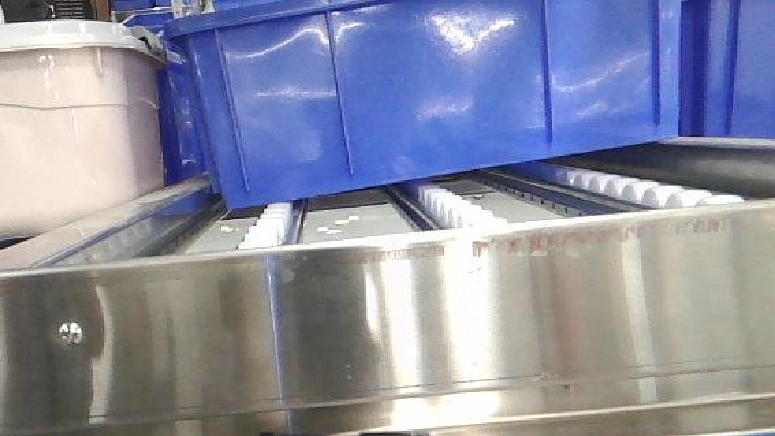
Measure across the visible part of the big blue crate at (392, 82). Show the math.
Actual span ≈ 42.1 cm
Opposite edges: (200, 113), (678, 36)
Span in pixels = sqrt((678 - 200)^2 + (113 - 36)^2) = 484 px
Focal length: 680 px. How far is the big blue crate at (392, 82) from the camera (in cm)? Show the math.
Depth = focal length * actual span / span in pixels = 680 * 42.1 / 484 = 59.1 cm
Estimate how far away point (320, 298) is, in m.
0.263
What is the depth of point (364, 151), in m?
0.621
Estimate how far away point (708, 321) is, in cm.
27.1
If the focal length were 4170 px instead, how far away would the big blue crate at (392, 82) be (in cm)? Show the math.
Depth = focal length * actual span / span in pixels = 4170 * 42.1 / 484 = 362.7 cm
